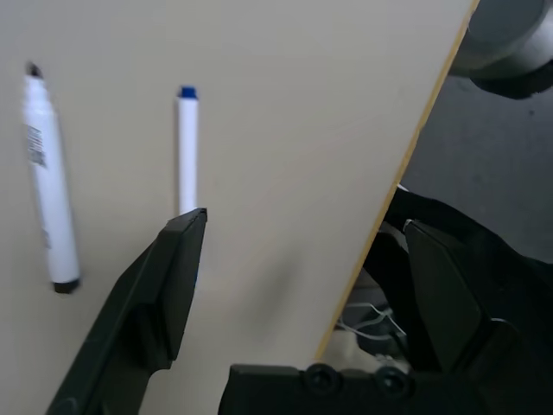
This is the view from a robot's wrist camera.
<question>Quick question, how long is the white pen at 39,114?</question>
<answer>13.3 cm</answer>
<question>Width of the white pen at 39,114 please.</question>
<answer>1.5 cm</answer>
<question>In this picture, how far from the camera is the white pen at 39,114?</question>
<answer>17.2 cm</answer>
